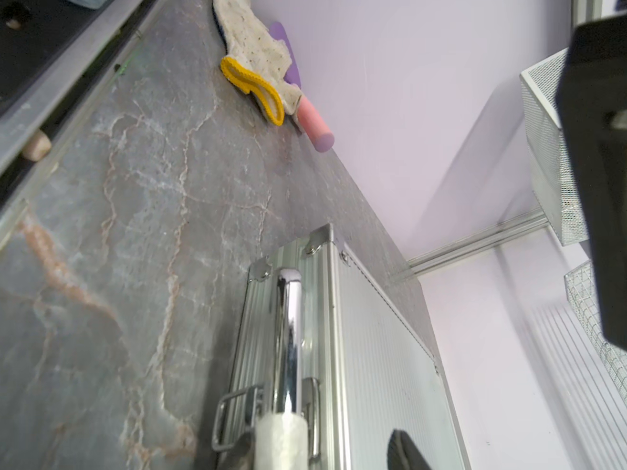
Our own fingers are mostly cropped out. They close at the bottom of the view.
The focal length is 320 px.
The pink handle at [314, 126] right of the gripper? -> No.
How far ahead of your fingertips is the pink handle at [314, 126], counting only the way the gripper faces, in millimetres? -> About 332 millimeters.
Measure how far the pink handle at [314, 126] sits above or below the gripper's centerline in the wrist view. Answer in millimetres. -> Up by 62 millimeters.
